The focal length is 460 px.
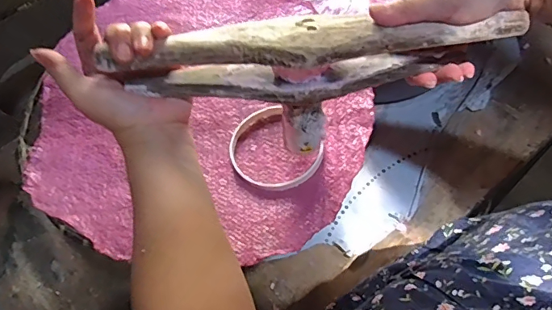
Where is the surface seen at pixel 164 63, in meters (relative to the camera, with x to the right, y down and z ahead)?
(-0.084, -0.069, 0.341)

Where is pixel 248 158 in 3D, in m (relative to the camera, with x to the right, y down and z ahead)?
(-0.026, 0.004, 0.441)

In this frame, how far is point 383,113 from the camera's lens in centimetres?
70.8

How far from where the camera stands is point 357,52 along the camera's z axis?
1.081 ft

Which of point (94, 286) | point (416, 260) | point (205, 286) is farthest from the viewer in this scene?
point (94, 286)

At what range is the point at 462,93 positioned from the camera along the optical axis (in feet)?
2.33

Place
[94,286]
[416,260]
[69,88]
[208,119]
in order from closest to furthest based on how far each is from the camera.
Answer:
[69,88] < [416,260] < [208,119] < [94,286]

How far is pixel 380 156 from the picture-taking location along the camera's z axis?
670mm

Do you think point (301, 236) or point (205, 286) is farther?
point (301, 236)

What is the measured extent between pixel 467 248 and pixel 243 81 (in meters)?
0.21

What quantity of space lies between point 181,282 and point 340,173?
19.2 cm

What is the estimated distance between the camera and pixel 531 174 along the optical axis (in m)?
1.13

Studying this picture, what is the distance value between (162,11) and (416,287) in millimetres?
415

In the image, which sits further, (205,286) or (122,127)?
(122,127)

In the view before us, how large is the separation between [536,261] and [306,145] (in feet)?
0.64

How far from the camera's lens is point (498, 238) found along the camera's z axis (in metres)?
0.31

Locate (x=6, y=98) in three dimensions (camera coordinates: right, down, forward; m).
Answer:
(-0.397, -0.084, 0.671)

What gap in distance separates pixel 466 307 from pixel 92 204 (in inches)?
12.60

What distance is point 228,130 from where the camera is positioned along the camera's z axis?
0.46 meters

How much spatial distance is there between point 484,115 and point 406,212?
0.21m

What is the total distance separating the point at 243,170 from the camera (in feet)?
1.42

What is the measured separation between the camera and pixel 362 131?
0.43 m

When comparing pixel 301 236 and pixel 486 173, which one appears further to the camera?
pixel 486 173
